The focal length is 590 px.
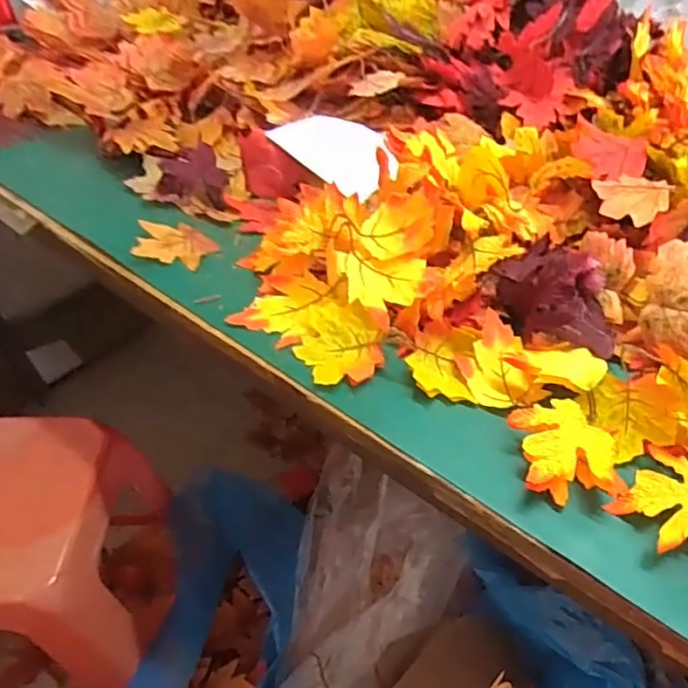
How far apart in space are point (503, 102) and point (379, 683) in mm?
713

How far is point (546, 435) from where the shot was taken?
46.3 cm

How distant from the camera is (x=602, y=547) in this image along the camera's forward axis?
0.421 metres

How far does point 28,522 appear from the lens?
76.3 cm

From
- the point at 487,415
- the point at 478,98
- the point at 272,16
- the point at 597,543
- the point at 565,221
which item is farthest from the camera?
the point at 272,16

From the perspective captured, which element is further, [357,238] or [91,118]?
[91,118]

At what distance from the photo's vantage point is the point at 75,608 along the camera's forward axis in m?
0.764

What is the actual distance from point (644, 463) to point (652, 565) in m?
0.089

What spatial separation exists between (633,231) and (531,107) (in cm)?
25.7

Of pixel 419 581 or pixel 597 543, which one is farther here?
pixel 419 581

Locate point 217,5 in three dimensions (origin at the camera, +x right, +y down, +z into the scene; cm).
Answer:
(-19.8, -56.7, 118.9)

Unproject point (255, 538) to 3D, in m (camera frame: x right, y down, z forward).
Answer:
(-0.138, 0.317, 0.954)

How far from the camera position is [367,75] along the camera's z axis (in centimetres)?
86.6

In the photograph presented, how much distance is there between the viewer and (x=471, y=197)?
65.6cm

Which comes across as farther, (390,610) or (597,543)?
(390,610)

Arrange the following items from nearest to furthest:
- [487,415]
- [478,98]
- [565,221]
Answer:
[487,415]
[565,221]
[478,98]

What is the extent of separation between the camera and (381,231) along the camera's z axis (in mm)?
606

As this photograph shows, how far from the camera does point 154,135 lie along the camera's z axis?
835mm

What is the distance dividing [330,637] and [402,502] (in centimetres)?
21.6

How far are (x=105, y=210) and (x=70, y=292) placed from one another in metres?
0.687

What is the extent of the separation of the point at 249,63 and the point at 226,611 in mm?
821

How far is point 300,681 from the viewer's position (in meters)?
0.732

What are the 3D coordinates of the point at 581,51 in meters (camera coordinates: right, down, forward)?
(0.316, -0.375, 0.805)
